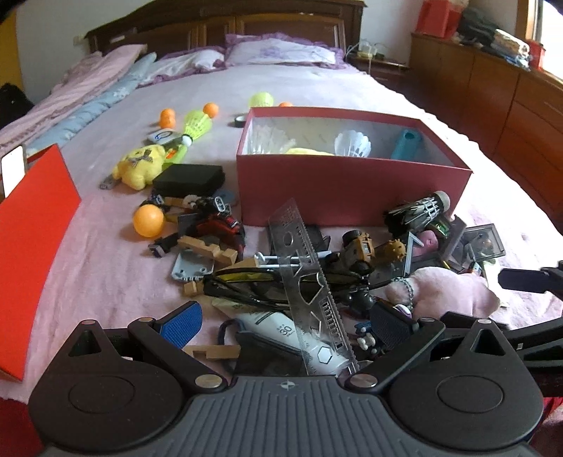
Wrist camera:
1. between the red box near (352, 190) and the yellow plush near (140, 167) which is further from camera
the yellow plush
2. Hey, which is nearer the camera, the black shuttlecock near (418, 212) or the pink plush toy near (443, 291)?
the pink plush toy
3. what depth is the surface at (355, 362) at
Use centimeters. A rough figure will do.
16 centimeters
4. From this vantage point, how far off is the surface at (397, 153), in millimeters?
363 millimeters
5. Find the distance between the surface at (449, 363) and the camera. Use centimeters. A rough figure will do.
6 centimeters
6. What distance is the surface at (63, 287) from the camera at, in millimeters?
229 millimeters
